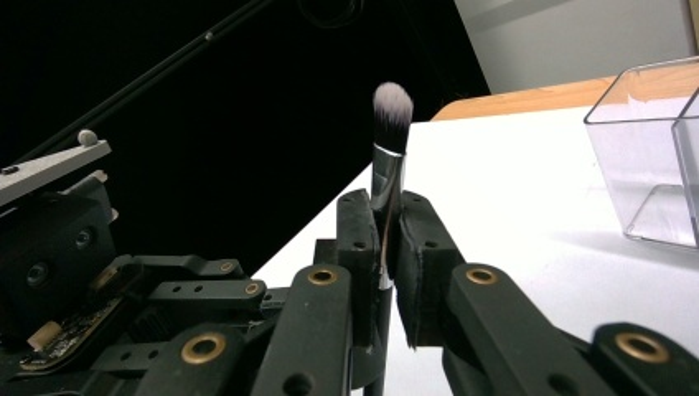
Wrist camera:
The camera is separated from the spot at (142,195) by 1.104m.
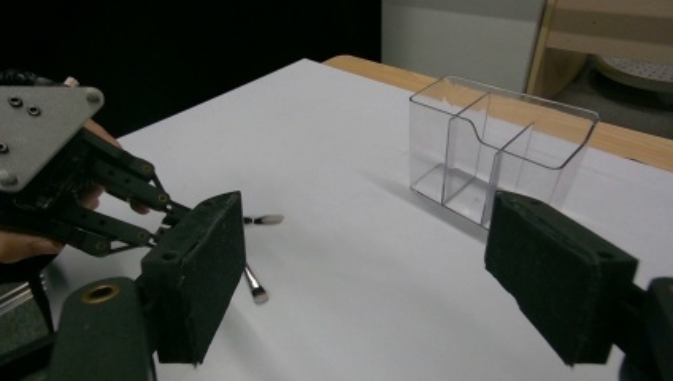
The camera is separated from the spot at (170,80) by 1.255m.
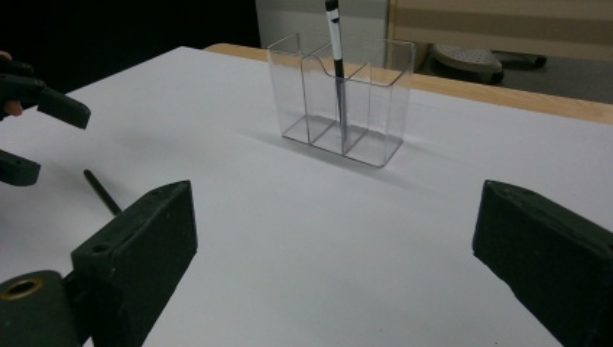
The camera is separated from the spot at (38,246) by 0.265m.
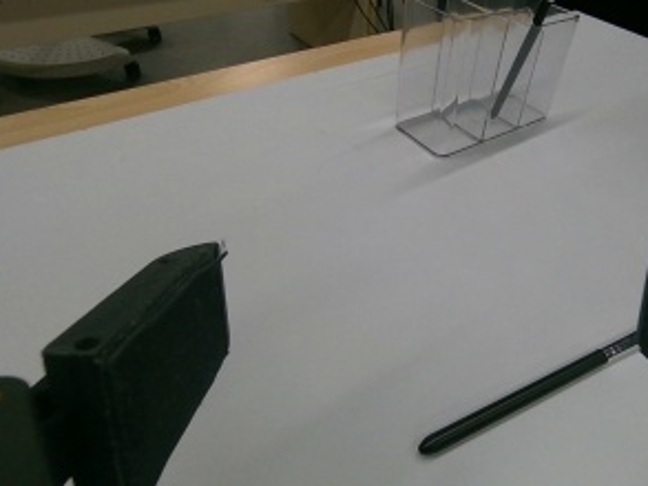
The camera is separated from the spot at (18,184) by 0.336m.
